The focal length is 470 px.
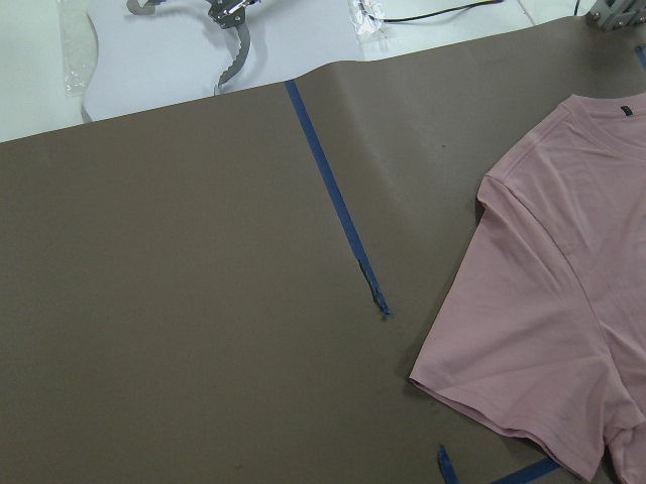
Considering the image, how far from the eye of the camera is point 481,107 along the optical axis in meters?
0.482

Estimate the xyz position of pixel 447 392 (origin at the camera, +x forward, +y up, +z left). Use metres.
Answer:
(0.372, -0.117, -0.098)

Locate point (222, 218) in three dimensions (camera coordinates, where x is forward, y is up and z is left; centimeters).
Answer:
(40.8, 2.3, 8.8)

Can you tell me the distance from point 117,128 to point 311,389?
0.953 ft

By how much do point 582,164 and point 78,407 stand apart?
1.634 ft

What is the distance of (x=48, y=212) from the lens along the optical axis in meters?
0.395

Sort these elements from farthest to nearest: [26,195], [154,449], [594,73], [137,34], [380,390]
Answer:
[137,34]
[594,73]
[26,195]
[380,390]
[154,449]

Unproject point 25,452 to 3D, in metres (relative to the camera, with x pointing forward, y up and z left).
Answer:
(0.329, -0.147, 0.210)

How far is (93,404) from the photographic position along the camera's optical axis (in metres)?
0.345

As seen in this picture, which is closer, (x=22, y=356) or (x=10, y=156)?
(x=22, y=356)

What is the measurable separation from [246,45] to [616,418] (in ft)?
1.806

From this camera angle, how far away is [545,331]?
40.0 centimetres

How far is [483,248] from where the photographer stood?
16.63 inches

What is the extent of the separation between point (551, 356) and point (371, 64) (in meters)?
0.328

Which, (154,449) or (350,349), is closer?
(154,449)

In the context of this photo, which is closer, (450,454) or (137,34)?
(450,454)

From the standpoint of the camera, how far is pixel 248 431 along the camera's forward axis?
0.349 meters

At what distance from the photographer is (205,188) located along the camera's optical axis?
418 mm

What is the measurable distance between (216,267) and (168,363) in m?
0.084

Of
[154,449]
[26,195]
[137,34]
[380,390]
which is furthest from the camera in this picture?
[137,34]

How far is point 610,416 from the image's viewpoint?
1.228 ft

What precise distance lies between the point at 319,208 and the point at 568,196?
0.243 meters

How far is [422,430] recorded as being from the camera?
36.1cm
